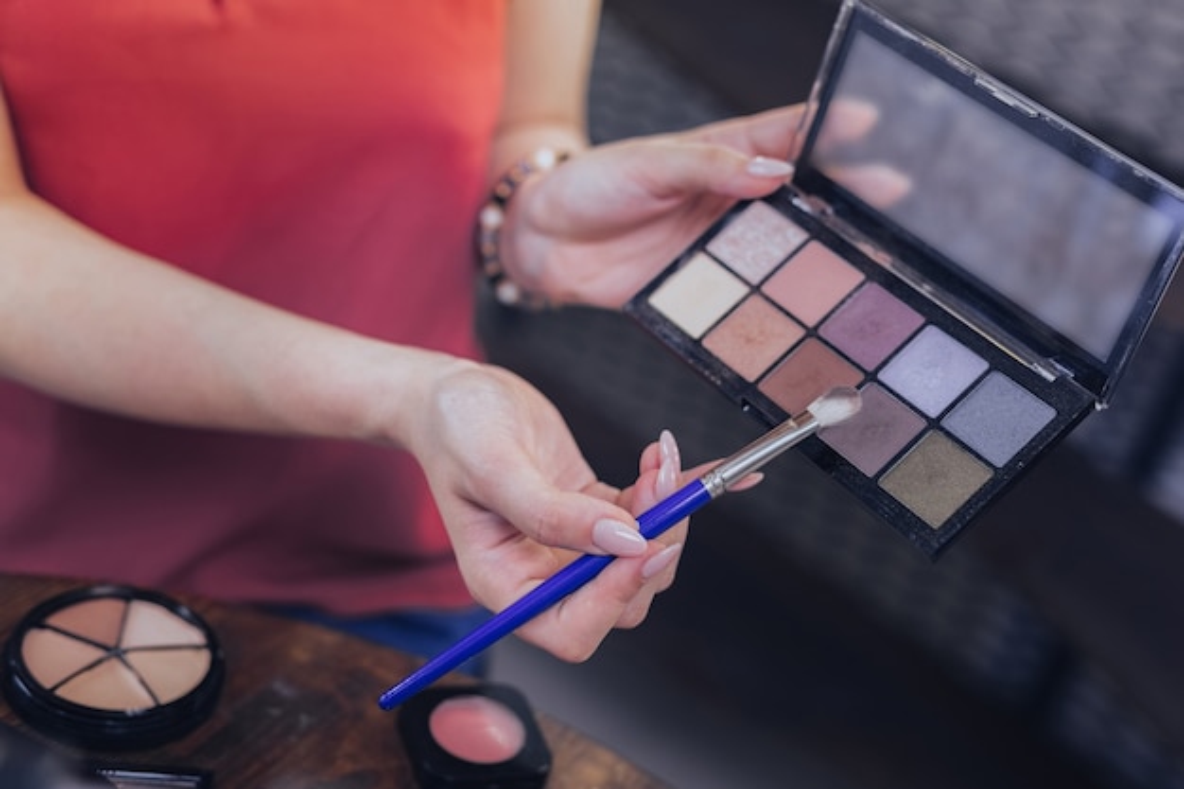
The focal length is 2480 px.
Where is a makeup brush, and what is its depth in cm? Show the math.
Position in the image: (647, 528)
Edges: (379, 702), (855, 392)
Size in pixels = sqrt((855 - 379)^2 + (702 - 392)^2) = 568 px
True size ≈ 16.3 cm
Distance = focal length * true size / size in pixels = 2480 * 16.3 / 568 = 71.2 cm
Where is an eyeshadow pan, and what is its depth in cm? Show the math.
Position in the image: (999, 419)
Edges: (946, 428), (1052, 407)
Size in pixels = sqrt((1052 - 946)^2 + (428 - 407)^2) = 108 px
True size ≈ 3.3 cm
Distance = focal length * true size / size in pixels = 2480 * 3.3 / 108 = 75.8 cm
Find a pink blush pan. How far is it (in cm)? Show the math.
Position in the image: (477, 729)
Edges: (428, 718), (524, 740)
Size in pixels = sqrt((524 - 428)^2 + (740 - 718)^2) = 98 px
True size ≈ 3.1 cm
Distance = focal length * true size / size in pixels = 2480 * 3.1 / 98 = 78.4 cm
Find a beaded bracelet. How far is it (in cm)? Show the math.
Position in the image: (496, 222)
Edges: (496, 298), (521, 159)
Size in pixels = sqrt((521 - 496)^2 + (298 - 159)^2) = 141 px
True size ≈ 5.3 cm
Distance = focal length * true size / size in pixels = 2480 * 5.3 / 141 = 93.2 cm
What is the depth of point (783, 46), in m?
1.13
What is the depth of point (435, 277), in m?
0.93
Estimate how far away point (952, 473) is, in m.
0.74
